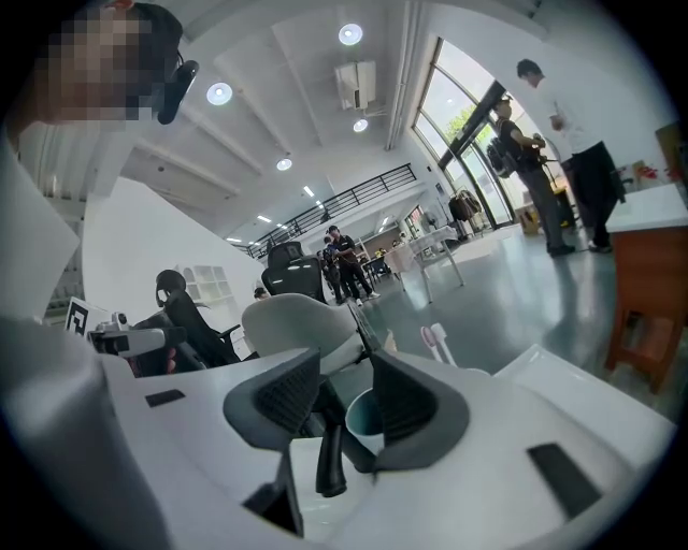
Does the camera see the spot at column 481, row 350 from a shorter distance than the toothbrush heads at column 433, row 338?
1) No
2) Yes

1) No

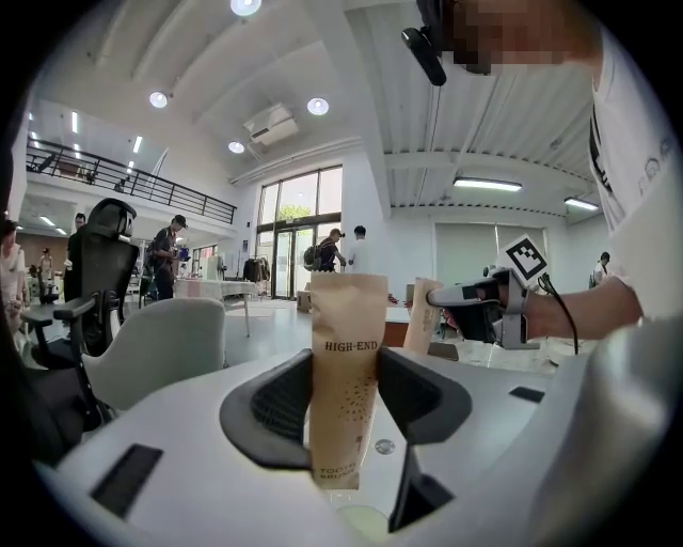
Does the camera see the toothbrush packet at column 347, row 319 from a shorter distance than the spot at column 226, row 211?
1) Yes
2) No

1) Yes

